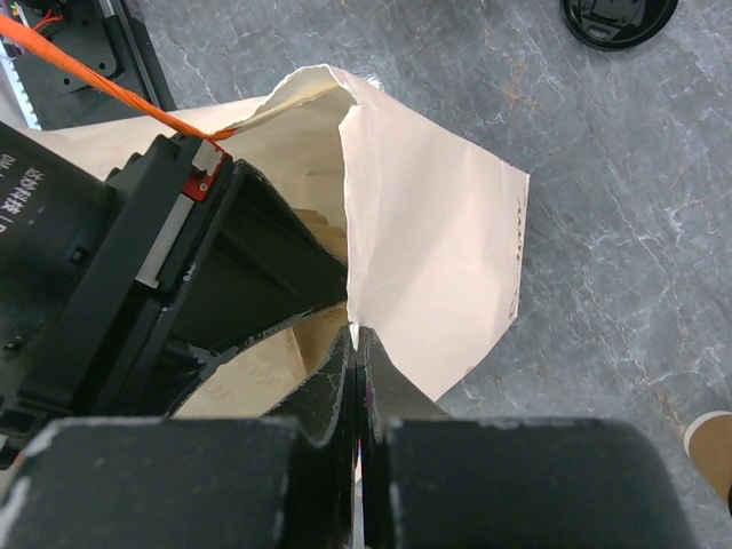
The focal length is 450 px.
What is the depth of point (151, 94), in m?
0.431
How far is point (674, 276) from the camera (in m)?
0.406
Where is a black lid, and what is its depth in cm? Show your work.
Location: (609, 25)
Endpoints: (567, 25), (663, 25)
Size in the image = 663 − 567 = 96 px
Physical size ≈ 7.4 cm
Distance from the camera = focal length × physical size ÷ size in the image = 450 × 7.4 ÷ 96 = 34.7 cm
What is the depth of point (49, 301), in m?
0.109
